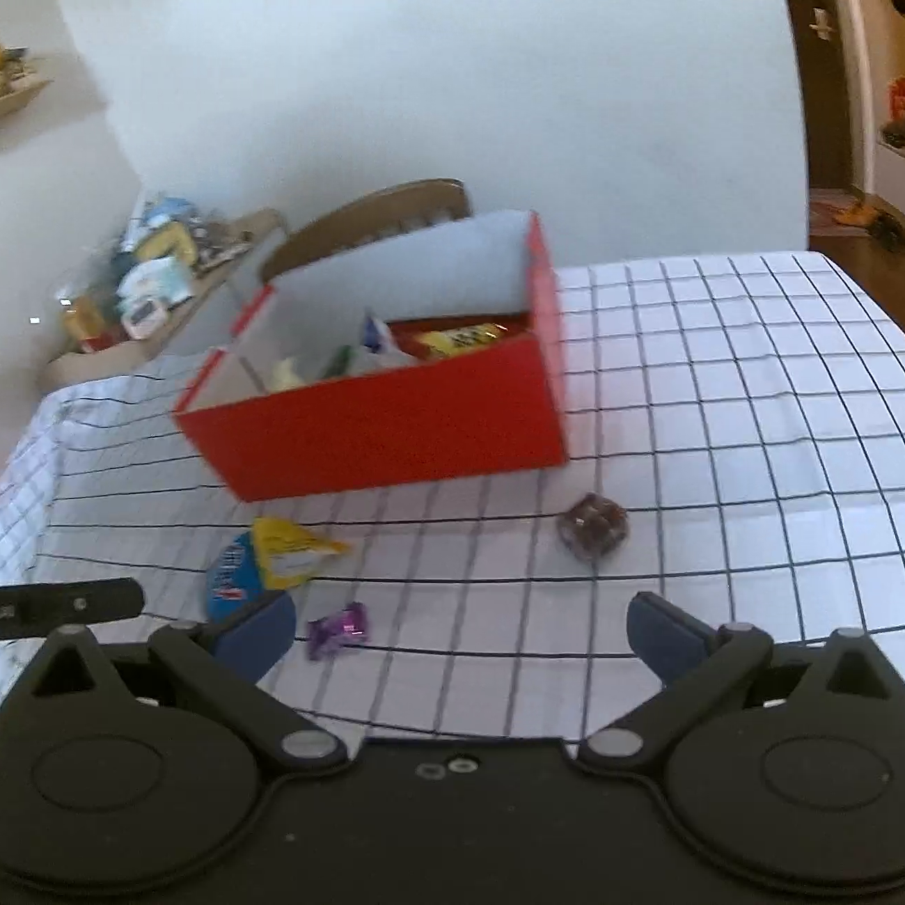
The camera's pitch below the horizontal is 42°.
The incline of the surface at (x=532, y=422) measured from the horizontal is 86°.
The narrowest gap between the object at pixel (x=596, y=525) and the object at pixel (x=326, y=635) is 12.7 centimeters.
